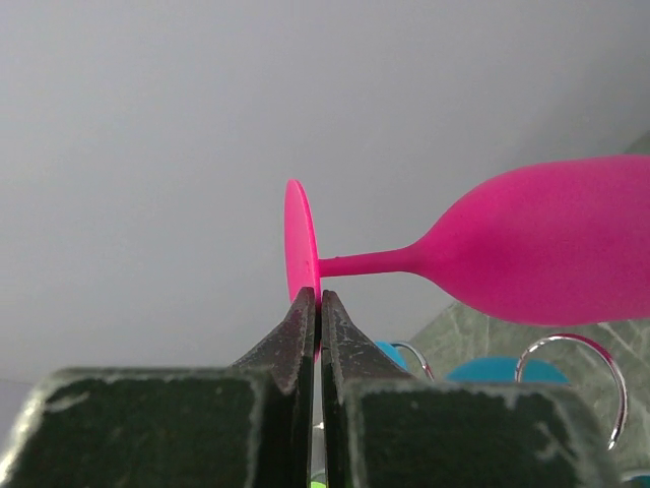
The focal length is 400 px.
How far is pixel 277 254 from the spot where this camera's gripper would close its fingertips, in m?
0.38

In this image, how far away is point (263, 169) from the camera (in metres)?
0.44

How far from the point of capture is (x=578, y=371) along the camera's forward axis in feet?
1.55

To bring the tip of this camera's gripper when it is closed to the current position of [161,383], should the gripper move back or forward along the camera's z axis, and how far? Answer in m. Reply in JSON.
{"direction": "back", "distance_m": 0.116}

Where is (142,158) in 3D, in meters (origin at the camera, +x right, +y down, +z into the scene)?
(-0.184, -0.090, 0.402)

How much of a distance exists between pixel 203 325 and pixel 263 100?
13.09 inches

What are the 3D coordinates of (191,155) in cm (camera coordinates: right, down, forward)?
(-13.8, -9.5, 41.2)

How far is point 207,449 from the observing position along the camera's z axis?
3.0 centimetres

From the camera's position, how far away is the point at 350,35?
1.214 feet

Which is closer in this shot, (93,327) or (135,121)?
(135,121)

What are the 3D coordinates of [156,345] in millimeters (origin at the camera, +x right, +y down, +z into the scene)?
(-240, 141, 569)

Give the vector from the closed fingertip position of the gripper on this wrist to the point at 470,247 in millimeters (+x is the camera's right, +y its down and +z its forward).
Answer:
(58, -18, 10)

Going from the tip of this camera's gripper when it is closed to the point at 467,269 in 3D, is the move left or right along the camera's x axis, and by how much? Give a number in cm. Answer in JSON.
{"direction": "right", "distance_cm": 5.7}

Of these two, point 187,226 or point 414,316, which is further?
point 414,316

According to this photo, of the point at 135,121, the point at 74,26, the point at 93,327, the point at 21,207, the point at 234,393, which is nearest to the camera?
the point at 234,393

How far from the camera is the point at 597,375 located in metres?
0.46

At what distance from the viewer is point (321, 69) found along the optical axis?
15.15 inches

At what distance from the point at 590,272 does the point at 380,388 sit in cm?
15.6

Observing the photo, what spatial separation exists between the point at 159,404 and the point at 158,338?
585 millimetres

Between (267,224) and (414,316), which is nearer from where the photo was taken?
(267,224)

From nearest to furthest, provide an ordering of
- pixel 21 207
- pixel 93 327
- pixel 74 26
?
pixel 74 26, pixel 21 207, pixel 93 327

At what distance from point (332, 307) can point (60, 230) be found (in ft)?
1.40

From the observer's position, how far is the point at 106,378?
3.4 centimetres

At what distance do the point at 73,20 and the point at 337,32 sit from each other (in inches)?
8.74

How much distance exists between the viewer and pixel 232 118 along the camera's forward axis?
0.40m

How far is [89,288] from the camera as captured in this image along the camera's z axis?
0.48m

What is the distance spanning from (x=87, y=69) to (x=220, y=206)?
0.18 metres
